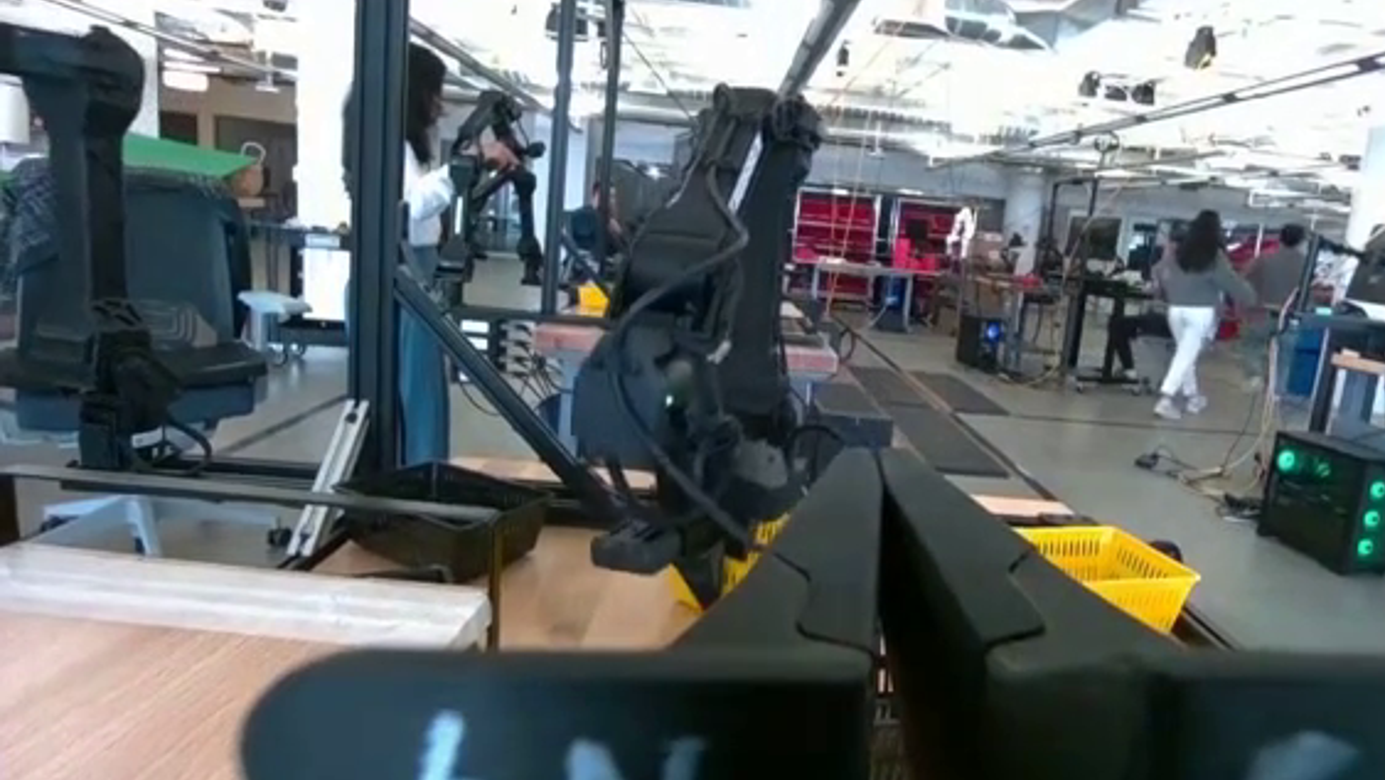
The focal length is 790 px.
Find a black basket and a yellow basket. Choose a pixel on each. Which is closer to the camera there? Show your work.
Black basket: pixel (412, 540), depth ≈ 66.0 cm
Yellow basket: pixel (1100, 554), depth ≈ 74.6 cm
Depths: 66.0 < 74.6
Closer: black basket
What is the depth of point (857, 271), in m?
5.275
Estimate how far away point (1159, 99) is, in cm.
508.2
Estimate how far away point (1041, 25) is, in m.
4.921
